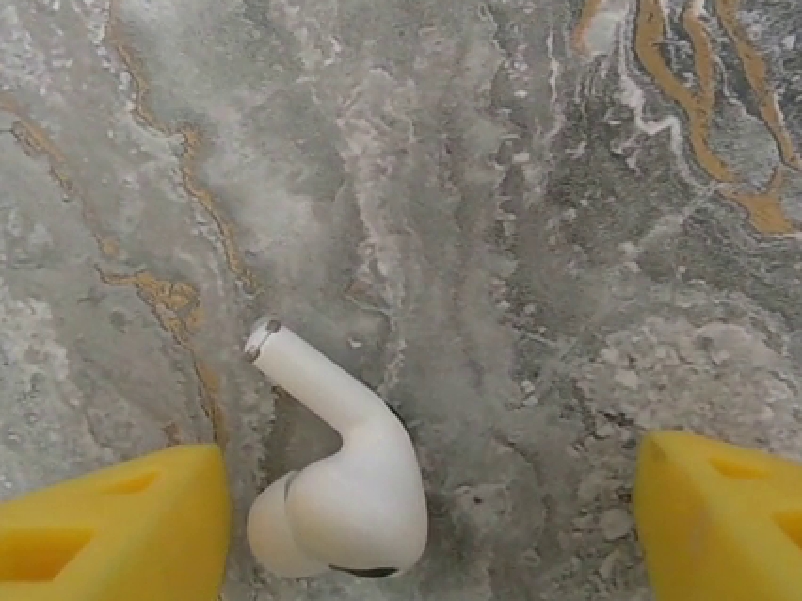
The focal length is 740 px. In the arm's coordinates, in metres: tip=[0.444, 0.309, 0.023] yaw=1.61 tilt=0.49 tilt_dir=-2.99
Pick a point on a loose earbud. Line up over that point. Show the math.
Loose earbud: at (341, 487)
Spot straight below the gripper: (432, 473)
Offset right in the picture: about -0.010 m
Offset up in the picture: about 0.001 m
Picture right, in the arm's axes = (cos(yaw), sin(yaw)) = (cos(1.61), sin(1.61)) = (-0.039, 0.999)
Picture up, in the arm's axes = (-sin(yaw), cos(yaw)) = (-0.999, -0.039)
Move = offset right * picture right + offset up * picture up = -0.010 * (-0.039, 0.999) + 0.001 * (-0.999, -0.039) = (-0.001, -0.010) m
New position = tip + move = (0.444, 0.309) + (-0.001, -0.010) = (0.443, 0.299) m
Length of the move = sqrt((-0.001)^2 + (-0.010)^2) = 0.010 m
Lined up to begin with (within 0.02 m)? 0.010 < 0.02, so yes
